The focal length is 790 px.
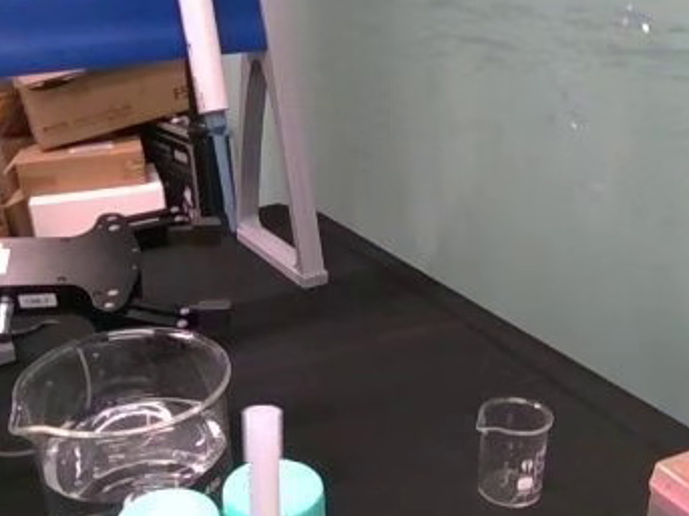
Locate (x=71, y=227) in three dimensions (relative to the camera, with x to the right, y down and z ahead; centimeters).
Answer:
(-64.0, -7.0, 182.3)

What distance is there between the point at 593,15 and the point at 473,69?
8.56 inches

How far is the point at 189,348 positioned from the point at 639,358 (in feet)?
2.223

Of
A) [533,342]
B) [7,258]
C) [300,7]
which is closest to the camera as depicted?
[7,258]

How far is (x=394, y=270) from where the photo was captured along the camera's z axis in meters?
0.758

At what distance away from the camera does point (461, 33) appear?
108.0 centimetres

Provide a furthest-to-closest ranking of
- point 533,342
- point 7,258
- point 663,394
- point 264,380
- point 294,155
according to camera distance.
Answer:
point 663,394
point 294,155
point 533,342
point 264,380
point 7,258

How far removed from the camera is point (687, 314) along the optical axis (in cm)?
84.0

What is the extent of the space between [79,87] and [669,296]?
4.784 ft

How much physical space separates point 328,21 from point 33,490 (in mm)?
1089

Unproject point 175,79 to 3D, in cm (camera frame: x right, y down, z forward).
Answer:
(-41.3, -43.4, 193.9)

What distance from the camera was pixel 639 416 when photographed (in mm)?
521

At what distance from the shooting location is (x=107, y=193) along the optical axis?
6.045ft

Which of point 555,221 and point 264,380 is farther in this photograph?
point 555,221

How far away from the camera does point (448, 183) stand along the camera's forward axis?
1.169 metres

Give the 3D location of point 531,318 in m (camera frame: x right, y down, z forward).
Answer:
(0.247, 0.081, 1.066)

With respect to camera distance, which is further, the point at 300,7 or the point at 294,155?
the point at 300,7

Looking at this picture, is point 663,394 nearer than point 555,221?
Yes

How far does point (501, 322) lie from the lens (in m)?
0.654

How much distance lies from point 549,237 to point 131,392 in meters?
0.720

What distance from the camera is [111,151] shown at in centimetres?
185.4

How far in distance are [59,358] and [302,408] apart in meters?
0.213

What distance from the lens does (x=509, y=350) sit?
0.610m
